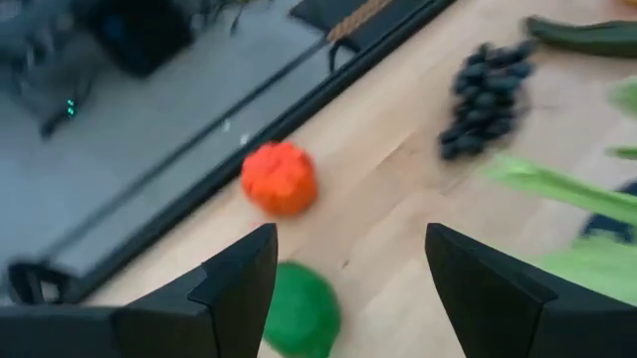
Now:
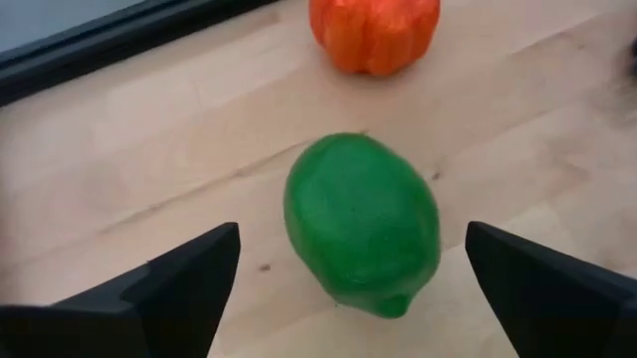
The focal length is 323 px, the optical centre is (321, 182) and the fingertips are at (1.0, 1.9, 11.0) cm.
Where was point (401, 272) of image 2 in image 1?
[314, 335]
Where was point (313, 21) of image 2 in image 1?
[247, 198]
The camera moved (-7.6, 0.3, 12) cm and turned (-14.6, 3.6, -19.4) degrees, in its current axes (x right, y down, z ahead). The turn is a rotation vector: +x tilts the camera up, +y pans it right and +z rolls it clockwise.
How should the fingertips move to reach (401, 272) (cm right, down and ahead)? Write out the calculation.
Match in image 1: (314, 335)
Lens distortion: small
With the camera's turn undone = (314, 335) rotated by (14.6, -3.6, 19.4) degrees = (262, 232)
Disparity in x = 262 - 401 = -139 px
Pixels from centre = 262 - 321 = -59 px
Depth = (focal length × move right - pixels from centre × move ahead) / disparity = (323 × (-7.6) - (-59) × 12) / (-139) = (-2454.8 - (-708)) / (-139) = -1746.8 / (-139) = 12.6 cm
Right of the camera = (x - centre x) × depth / focal length = (401 - 321) × 12.6 / 323 = 3.1 cm
Down from the camera = (y - centre y) × depth / focal length = (272 - 182) × 12.6 / 323 = 3.5 cm
From the fingertips = (right, down, depth) - fingertips = (3.1, 3.5, 12.6) - (1.0, 1.9, 11.0) = (2.1, 1.6, 1.6) cm
Is that point where the fingertips would close? no
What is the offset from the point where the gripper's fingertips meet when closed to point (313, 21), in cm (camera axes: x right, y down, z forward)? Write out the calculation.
Match in image 1: (247, 198)
Lens distortion: small
With the camera's turn undone = (247, 198) rotated by (14.6, -3.6, 19.4) degrees = (236, 85)
Disparity in x = 236 - 313 = -77 px
Pixels from centre = 236 - 321 = -85 px
Depth = (focal length × move right - pixels from centre × move ahead) / disparity = (323 × (-7.6) - (-85) × 12) / (-77) = (-2454.8 - (-1020)) / (-77) = -1434.8 / (-77) = 18.6 cm
Right of the camera = (x - centre x) × depth / focal length = (313 - 321) × 18.6 / 323 = -0.5 cm
Down from the camera = (y - centre y) × depth / focal length = (21 - 182) × 18.6 / 323 = -9.3 cm
From the fingertips = (right, down, depth) - fingertips = (-0.5, -9.3, 18.6) - (1.0, 1.9, 11.0) = (-1.5, -11.2, 7.6) cm
Is that point where the fingertips would close? no
